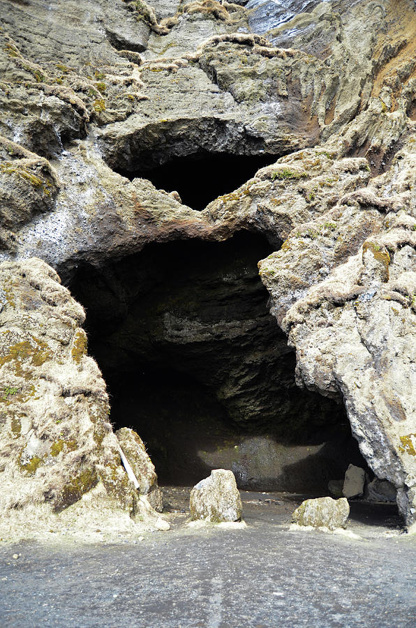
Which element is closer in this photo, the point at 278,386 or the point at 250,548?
the point at 250,548

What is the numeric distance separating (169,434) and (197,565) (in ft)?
33.3

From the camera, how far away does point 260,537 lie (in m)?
6.20

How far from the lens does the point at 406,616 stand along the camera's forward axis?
344 cm

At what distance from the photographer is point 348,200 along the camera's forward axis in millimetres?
10195

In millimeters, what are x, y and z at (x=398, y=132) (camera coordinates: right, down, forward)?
(4941, -4706, 11922)

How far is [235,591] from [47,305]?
21.8ft

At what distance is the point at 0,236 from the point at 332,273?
7.11m

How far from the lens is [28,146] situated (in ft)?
37.5

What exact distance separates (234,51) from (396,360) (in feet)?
42.8

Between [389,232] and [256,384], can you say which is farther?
[256,384]

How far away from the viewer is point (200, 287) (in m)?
13.7

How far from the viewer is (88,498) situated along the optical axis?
674cm

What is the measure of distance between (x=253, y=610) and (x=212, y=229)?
9.20m

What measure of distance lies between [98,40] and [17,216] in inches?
369

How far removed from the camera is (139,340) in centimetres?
1399

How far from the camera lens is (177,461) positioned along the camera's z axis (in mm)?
14336

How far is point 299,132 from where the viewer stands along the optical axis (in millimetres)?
13859

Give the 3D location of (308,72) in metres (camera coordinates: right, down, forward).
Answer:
(3.25, -7.86, 14.96)

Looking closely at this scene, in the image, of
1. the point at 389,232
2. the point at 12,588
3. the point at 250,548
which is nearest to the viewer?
the point at 12,588

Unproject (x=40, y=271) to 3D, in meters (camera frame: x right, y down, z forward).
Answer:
(-3.47, -0.88, 9.57)

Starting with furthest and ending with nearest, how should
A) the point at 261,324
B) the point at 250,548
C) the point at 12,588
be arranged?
the point at 261,324 > the point at 250,548 > the point at 12,588

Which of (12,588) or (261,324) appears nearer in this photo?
(12,588)
